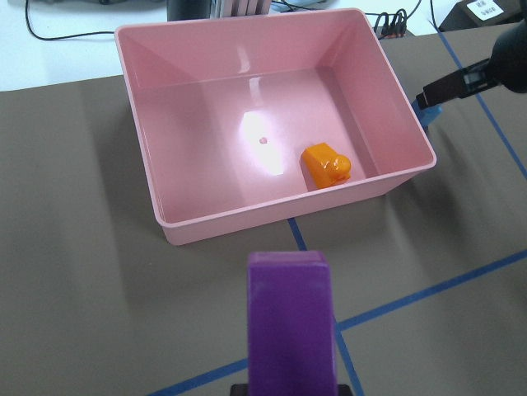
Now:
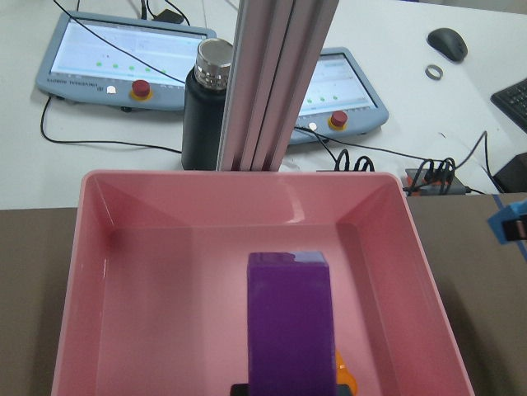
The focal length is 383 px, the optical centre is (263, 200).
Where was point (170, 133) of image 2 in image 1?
[148, 19]
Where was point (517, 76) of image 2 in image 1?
out of view
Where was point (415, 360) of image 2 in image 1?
[389, 147]
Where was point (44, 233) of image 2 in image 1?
[80, 100]
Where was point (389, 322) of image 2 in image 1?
[367, 131]
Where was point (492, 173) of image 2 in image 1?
[438, 25]
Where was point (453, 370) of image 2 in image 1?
[416, 138]
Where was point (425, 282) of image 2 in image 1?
[391, 85]
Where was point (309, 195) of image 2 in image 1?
[293, 37]
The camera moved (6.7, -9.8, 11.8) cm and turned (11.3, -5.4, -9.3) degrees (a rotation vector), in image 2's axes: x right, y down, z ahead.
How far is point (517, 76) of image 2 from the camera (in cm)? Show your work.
In image 1: out of view, so can't triangulate
Depth by eye ≈ 99.1 cm
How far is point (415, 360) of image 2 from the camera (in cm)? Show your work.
In image 1: (389, 147)
Lens distortion: small
Without the rotation = (389, 147) rotated by (-11.3, 5.4, 9.3) degrees = (431, 247)
Shift in y = 247 - 360 = -113 px
Pixels from centre = 247 - 200 = 47 px
Depth = (focal length · move down - pixels from centre · move ahead) / shift = (383 · (-9.8) - 47 · 11.8) / (-113) = (-3753.4 - 554.6) / (-113) = -4308 / (-113) = 38.1 cm
